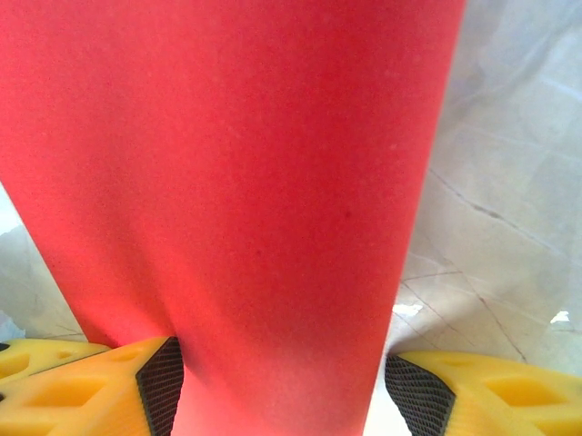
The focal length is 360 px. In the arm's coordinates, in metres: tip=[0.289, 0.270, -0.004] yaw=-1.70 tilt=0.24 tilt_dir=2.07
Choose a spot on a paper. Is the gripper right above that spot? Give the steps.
Paper: at (237, 182)
Going straight down, the gripper lands at: (292, 353)
Offset right in the image ~ -0.009 m
Offset up in the image ~ 0.051 m
Image right, in the arm's axes = (cos(yaw), sin(yaw)) = (cos(-1.70), sin(-1.70)) = (-0.129, -0.992)
Image up, in the arm's axes = (-sin(yaw), cos(yaw)) = (0.992, -0.129)
Move = offset right * image right + offset up * image up = -0.009 * (-0.129, -0.992) + 0.051 * (0.992, -0.129) = (0.052, 0.002) m
New position = tip + move = (0.289, 0.270) + (0.052, 0.002) = (0.341, 0.272) m
Distance to move = sqrt(0.052**2 + 0.002**2) = 0.052 m
Lined up (within 0.02 m)? 0.052 >= 0.02, so no
